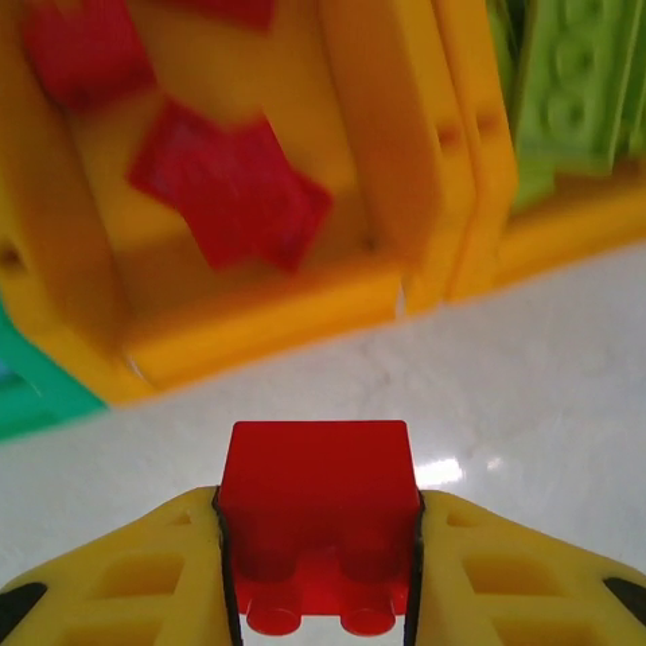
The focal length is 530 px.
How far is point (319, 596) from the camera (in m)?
0.087
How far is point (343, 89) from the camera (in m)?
0.189
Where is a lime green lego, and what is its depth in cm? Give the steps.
Pixel: (578, 46)
Edges: (519, 73), (626, 89)
Apparent size = √((626 - 519)² + (89 - 73)²) = 108 px
Physical size ≈ 3.3 cm
Depth = focal length · physical size / apparent size = 530 · 3.3 / 108 = 16.2 cm
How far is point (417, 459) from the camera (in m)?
0.238
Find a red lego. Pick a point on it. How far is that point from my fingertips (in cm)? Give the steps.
Where the fingertips would meet: pixel (322, 524), depth ≈ 9.3 cm
Red lego: pixel (88, 54), depth ≈ 15.8 cm
Forward = object depth - fingertip depth = 15.8 - 9.3 = 6.5 cm
Right of the fingertips ≈ -7.0 cm
Down from the fingertips ≈ -11.7 cm
Distance = √(forward² + right² + down²) = √(6.5² + (-7.0)² + (-11.7)²) = 15.1 cm
